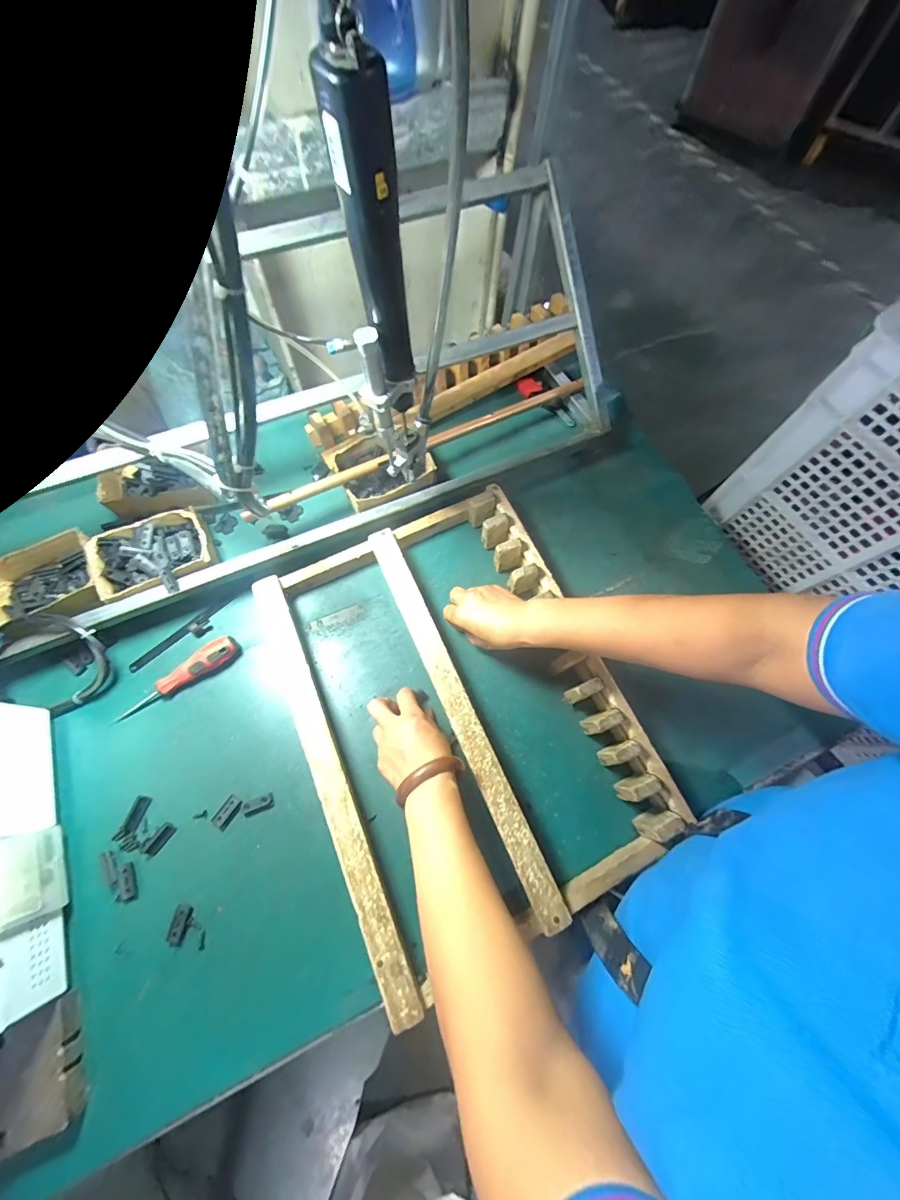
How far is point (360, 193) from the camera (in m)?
0.303
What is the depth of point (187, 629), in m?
0.573
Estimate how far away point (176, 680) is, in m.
0.538
